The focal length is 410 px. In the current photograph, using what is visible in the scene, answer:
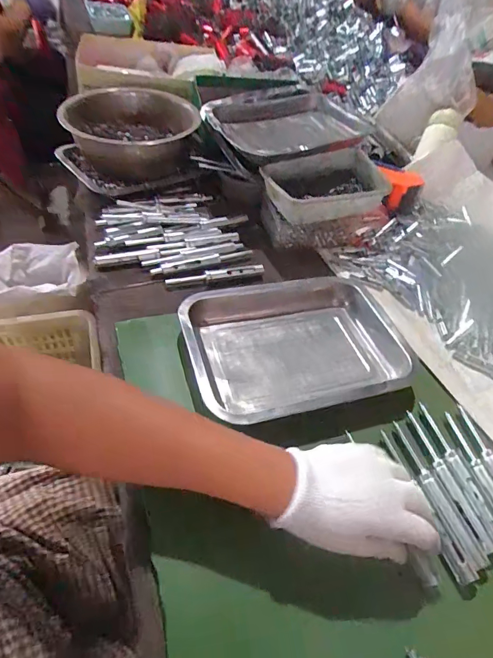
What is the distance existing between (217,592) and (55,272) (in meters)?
0.96

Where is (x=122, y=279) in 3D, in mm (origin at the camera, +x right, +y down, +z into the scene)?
(-170, -68, 561)

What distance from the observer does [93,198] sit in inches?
63.95

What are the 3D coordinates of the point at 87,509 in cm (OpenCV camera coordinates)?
(-18.5, 21.1, 47.7)

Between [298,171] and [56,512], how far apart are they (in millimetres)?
593

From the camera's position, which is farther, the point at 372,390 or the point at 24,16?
the point at 24,16

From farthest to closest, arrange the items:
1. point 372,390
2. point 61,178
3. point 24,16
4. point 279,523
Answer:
point 61,178 > point 24,16 > point 372,390 > point 279,523

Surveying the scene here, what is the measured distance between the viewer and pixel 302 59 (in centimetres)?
111.0

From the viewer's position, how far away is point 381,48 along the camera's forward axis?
108.5 cm

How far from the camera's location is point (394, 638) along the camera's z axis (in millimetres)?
324

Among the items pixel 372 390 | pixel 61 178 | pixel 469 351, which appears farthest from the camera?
pixel 61 178

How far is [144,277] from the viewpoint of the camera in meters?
0.57

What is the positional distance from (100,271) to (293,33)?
3.694 ft

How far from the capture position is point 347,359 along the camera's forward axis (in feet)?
1.69

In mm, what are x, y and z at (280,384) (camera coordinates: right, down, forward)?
(39, 64, 473)

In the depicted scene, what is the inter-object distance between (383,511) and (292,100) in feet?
2.37

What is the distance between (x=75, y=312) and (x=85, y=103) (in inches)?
16.13

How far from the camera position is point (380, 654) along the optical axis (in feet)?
1.04

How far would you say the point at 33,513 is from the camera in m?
0.46

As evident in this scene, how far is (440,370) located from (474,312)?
0.415ft

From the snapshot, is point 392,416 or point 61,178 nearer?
point 392,416

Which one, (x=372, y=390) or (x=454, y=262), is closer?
(x=372, y=390)

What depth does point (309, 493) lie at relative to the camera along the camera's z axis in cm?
31.1
